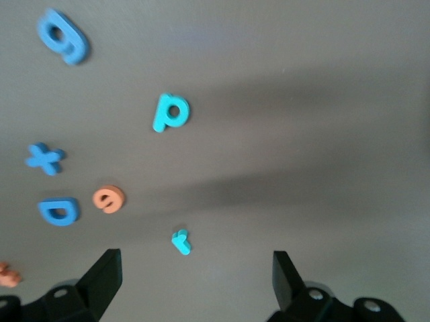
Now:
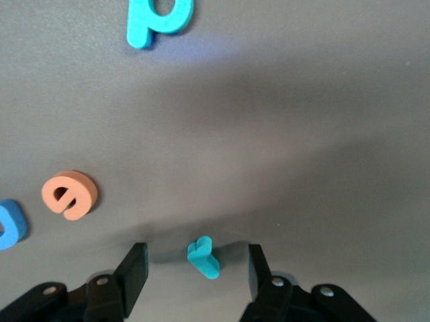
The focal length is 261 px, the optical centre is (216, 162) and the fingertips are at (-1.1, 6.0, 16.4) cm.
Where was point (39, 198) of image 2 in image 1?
[89, 199]
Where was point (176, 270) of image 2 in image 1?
[164, 247]
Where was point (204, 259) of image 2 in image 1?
[181, 243]
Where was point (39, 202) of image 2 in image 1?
[89, 201]
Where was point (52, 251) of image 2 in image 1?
[92, 229]
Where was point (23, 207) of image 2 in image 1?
[79, 203]
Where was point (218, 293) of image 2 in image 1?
[188, 264]
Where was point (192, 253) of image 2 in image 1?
[174, 239]
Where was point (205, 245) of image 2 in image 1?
[182, 234]
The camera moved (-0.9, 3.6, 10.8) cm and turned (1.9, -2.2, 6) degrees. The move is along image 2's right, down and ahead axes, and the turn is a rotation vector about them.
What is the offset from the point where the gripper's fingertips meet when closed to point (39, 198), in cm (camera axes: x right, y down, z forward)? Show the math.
Match in image 1: (89, 199)
Lens distortion: small
Without the rotation = (89, 199) rotated by (-1.9, 2.2, -6) degrees = (105, 220)
Shift in x = 105 - 39 = 66 px
Pixels from centre = 105 - 216 = -111 px
Depth = (focal length * move right - pixels from centre * move ahead) / shift = (261 * (-0.9) - (-111) * 10.8) / 66 = (-234.9 - (-1198.8)) / 66 = 963.9 / 66 = 14.6 cm
Right of the camera ~ -10.1 cm
Down from the camera ~ 2.1 cm
Offset = (right, down, depth) - fingertips = (-10.1, 2.1, 14.6) - (-1.1, 6.0, 16.4) = (-9.0, -3.9, -1.8) cm
Would the fingertips close on that exact spot? no
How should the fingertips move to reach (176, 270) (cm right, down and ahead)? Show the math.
Match in image 1: (164, 247)
Lens distortion: small
Without the rotation = (164, 247) rotated by (-1.9, 2.2, -6) degrees = (183, 261)
Shift in y = 261 - 270 = -9 px, too small to triangulate
Depth ~ 16.5 cm
Right of the camera = (x - centre x) * depth / focal length = (176 - 216) * 16.5 / 261 = -2.5 cm
Down from the camera = (y - centre y) * depth / focal length = (270 - 162) * 16.5 / 261 = 6.8 cm
Offset = (right, down, depth) - fingertips = (-2.5, 6.8, 16.5) - (-1.1, 6.0, 16.4) = (-1.4, 0.8, 0.1) cm
Would the fingertips close on that exact spot? yes
